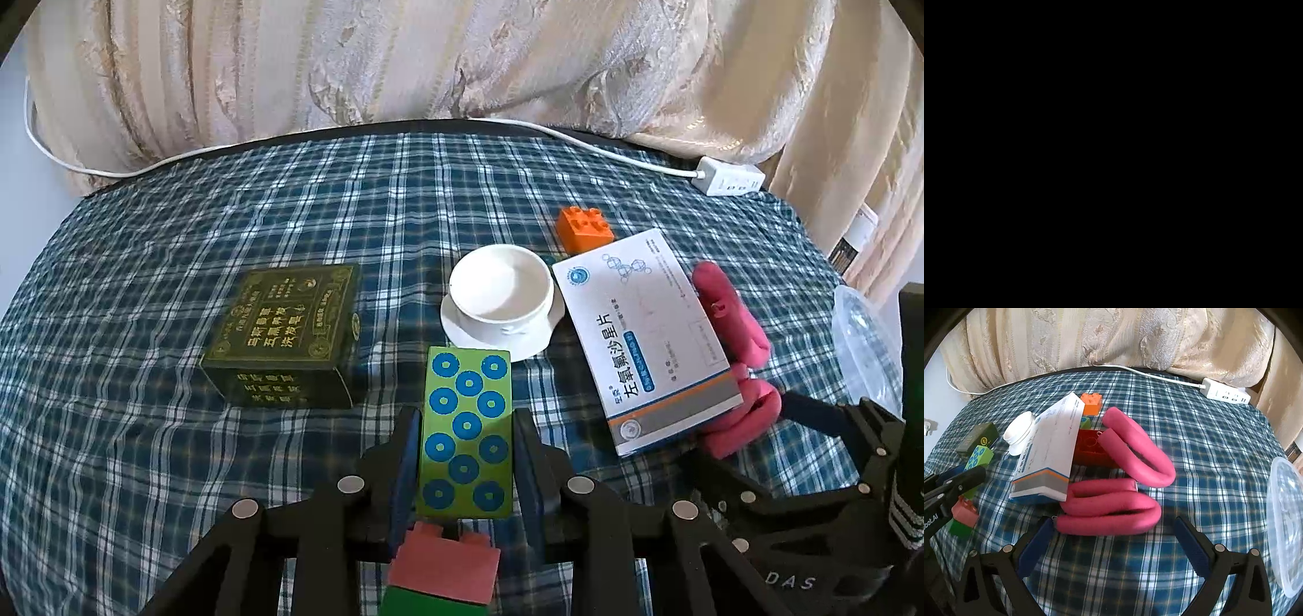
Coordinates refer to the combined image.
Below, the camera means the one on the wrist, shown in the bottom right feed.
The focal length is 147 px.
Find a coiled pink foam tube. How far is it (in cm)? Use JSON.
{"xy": [1113, 509], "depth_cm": 10.3}
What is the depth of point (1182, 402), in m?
0.223
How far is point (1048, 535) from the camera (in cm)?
9.1
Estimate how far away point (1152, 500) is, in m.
0.107
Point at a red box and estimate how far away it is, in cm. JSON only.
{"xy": [1090, 448], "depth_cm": 13.0}
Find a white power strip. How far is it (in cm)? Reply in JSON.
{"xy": [1226, 391], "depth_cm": 23.0}
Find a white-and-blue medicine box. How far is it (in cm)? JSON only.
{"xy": [1050, 455], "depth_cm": 9.2}
